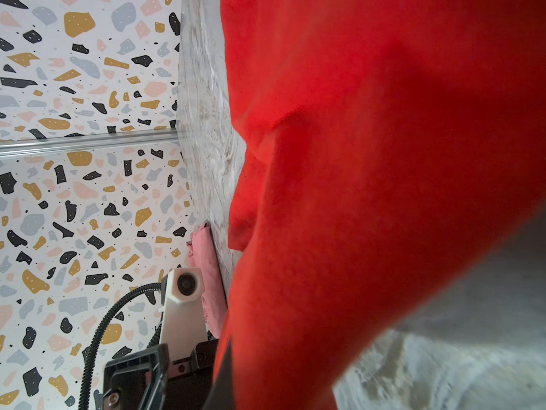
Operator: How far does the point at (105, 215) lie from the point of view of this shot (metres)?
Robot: Depth: 0.666 metres.
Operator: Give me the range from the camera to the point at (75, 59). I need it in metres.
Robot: Estimated at 0.443 metres.
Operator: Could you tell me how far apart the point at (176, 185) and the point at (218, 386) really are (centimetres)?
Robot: Roughly 78.4 centimetres.
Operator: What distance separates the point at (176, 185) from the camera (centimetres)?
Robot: 76.8 centimetres from the camera.
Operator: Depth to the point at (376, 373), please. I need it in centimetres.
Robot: Looks like 14.4 centimetres.
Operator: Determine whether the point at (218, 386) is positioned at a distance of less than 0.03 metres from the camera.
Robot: No.
